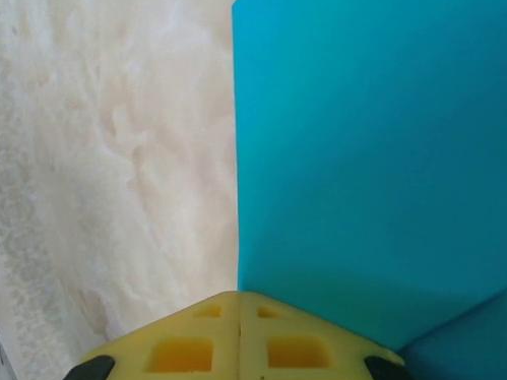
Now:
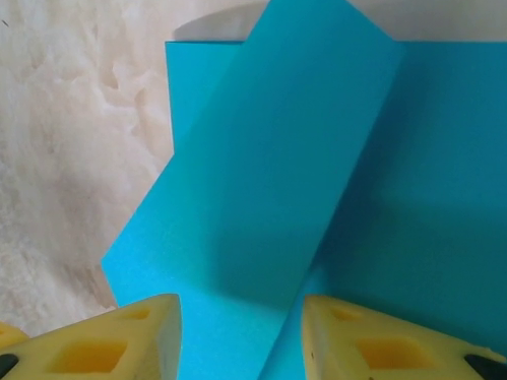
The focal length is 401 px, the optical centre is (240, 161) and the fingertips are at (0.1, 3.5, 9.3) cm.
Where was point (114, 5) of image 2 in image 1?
[117, 53]
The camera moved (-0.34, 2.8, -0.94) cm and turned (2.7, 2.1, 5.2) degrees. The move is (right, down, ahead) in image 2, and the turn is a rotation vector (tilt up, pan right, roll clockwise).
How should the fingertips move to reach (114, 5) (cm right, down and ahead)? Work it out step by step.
Match in image 1: (117, 53)
Lens distortion: small
With the camera's turn undone = (117, 53) rotated by (-2.7, -2.1, -5.2) degrees = (94, 84)
Shift in y = 84 - 5 = 79 px
Pixels from centre = 84 - 161 = -77 px
Depth = (focal length * move down - pixels from centre * move ahead) / shift = (401 * 2.8 - (-77) * (-0.94)) / 79 = (1122.8 - 72.38) / 79 = 1050.42 / 79 = 13.3 cm
Right of the camera = (x - centre x) * depth / focal length = (114 - 240) * 13.3 / 401 = -4.2 cm
Down from the camera = (y - centre y) * depth / focal length = (5 - 161) * 13.3 / 401 = -5.2 cm
From the fingertips = (right, down, depth) - fingertips = (-4.2, -5.2, 13.3) - (0.1, 3.5, 9.3) = (-4.3, -8.7, 4.0) cm
Would closing now pinch that exact spot? no
